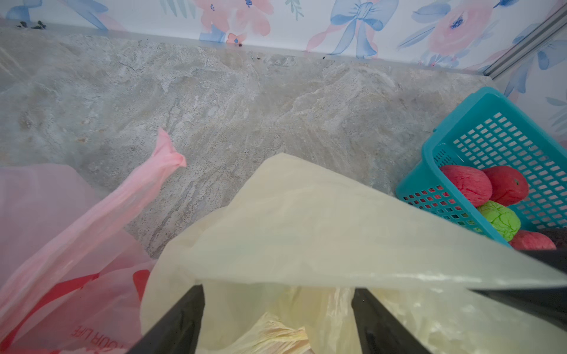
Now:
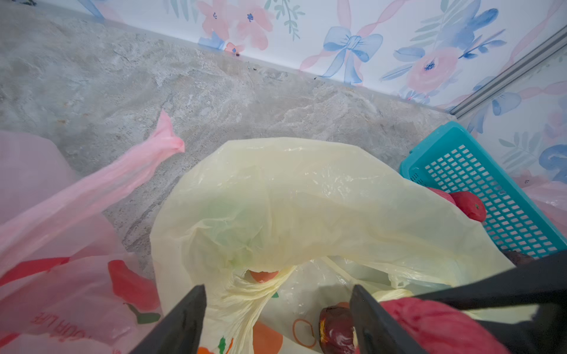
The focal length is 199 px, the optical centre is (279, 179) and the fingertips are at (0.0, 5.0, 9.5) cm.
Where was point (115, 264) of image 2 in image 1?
[140, 275]
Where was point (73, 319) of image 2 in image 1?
[105, 332]
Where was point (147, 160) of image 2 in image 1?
[152, 179]
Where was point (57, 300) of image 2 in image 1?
[92, 314]
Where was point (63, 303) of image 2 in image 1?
[96, 317]
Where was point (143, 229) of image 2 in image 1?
[165, 235]
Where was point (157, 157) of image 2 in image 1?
[161, 174]
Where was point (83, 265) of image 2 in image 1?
[111, 279]
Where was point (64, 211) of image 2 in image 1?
[81, 239]
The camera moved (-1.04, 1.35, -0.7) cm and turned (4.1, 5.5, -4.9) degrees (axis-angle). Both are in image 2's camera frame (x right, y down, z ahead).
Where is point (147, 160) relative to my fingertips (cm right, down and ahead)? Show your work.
In image 1: (152, 179)
Lens distortion: small
Corrected for the turn = (152, 179) rotated by (-4.1, -5.5, 4.9) degrees = (123, 181)
Parallax in x = 123 - 147 = -24 px
Pixels from centre = 123 - 279 = -156 px
Depth = (focal length × move right - pixels from centre × move ahead) / parallax = (199 × (-1.04) - (-156) × (-0.7)) / (-24) = (-206.96 - 109.2) / (-24) = -316.16 / (-24) = 13.2 cm
Right of the camera = (x - centre x) × depth / focal length = (147 - 279) × 13.2 / 199 = -8.8 cm
Down from the camera = (y - centre y) × depth / focal length = (160 - 179) × 13.2 / 199 = -1.3 cm
Offset = (right, down, depth) - fingertips = (-8.8, -1.3, 13.2) - (0.0, 5.0, 9.5) = (-8.8, -6.3, 3.7) cm
Between the fingers? no
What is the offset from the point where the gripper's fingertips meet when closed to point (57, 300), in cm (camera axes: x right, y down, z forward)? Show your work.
In image 1: (92, 314)
Lens distortion: small
Corrected for the turn = (92, 314) rotated by (-4.1, -5.5, 4.9) degrees = (26, 332)
Parallax in y = 332 - 300 = 32 px
Pixels from centre = 332 - 179 = 153 px
Depth = (focal length × move down - pixels from centre × move ahead) / parallax = (199 × 1.35 - 153 × (-0.7)) / 32 = (268.65 - (-107.1)) / 32 = 375.75 / 32 = 11.7 cm
Right of the camera ≈ -13.2 cm
Down from the camera ≈ 6.7 cm
Offset = (right, down, depth) - fingertips = (-13.2, 6.7, 11.7) - (0.0, 5.0, 9.5) = (-13.2, 1.7, 2.2) cm
Between the fingers? no
